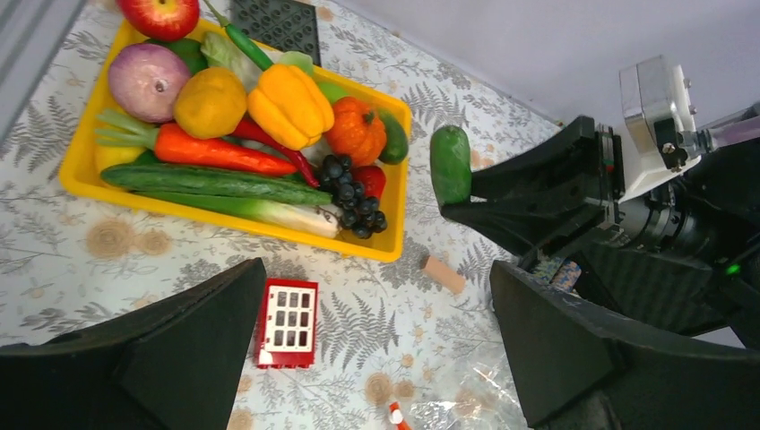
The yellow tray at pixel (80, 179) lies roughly 36.2 cm from the fingertips.
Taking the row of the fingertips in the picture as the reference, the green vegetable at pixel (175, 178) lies above it.
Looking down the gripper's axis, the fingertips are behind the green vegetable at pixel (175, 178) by 18.7 cm.
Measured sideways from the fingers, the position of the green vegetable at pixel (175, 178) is 19.9 cm left.
